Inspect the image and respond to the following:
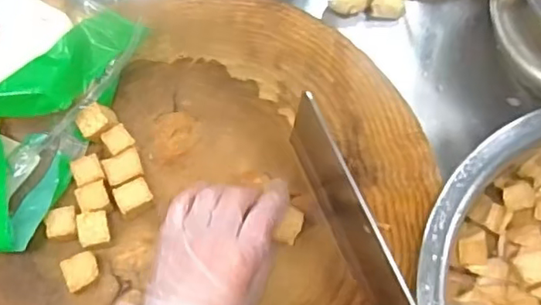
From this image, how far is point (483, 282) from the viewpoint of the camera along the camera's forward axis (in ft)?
1.80

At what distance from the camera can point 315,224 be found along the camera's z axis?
0.48 m

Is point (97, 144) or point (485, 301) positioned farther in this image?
point (485, 301)

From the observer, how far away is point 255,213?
432 mm

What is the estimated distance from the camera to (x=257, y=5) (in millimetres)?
546

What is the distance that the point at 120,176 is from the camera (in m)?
0.46

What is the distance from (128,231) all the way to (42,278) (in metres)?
0.08

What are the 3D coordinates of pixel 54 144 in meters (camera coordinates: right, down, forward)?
(-0.182, -0.007, 0.470)

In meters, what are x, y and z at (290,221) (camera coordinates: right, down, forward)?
(0.015, 0.053, 0.457)

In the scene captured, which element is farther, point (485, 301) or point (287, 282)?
point (485, 301)

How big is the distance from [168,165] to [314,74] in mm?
153

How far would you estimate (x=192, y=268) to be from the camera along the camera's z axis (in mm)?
407

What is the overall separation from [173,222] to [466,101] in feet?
1.38

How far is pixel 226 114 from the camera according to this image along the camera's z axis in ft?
1.67

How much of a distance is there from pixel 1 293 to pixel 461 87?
1.780ft

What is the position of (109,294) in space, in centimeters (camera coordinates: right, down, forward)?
(-12.7, 11.2, 44.8)

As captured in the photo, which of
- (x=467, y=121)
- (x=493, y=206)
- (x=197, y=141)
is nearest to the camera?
(x=197, y=141)

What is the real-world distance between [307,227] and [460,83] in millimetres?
331

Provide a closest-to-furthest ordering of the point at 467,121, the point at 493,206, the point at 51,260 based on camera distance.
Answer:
the point at 51,260 < the point at 493,206 < the point at 467,121

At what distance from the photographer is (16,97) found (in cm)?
41.5

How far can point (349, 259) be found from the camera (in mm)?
473

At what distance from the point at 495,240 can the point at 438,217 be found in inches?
5.10

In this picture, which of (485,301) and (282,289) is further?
(485,301)
